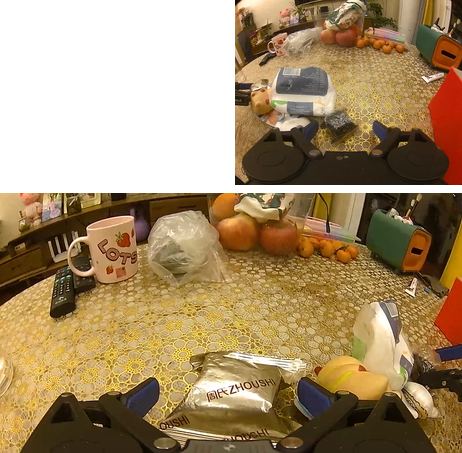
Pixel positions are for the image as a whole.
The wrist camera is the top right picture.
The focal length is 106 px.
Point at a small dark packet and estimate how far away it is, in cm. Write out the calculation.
Pixel: (338, 123)
Endpoints: (329, 130), (348, 116)
Span in the image = √((348 − 329)² + (130 − 116)²) = 24 px
Real span ≈ 3.7 cm
Distance = focal length × real span / span in the image = 106 × 3.7 / 24 = 16.3 cm
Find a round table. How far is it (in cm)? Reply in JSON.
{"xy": [376, 79], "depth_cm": 25.2}
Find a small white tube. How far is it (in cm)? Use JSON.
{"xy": [432, 76], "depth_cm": 24.3}
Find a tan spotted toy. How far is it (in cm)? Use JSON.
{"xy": [260, 102], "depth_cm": 14.3}
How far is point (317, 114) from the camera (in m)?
0.169
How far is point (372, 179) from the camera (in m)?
0.037
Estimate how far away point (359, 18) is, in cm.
33.0
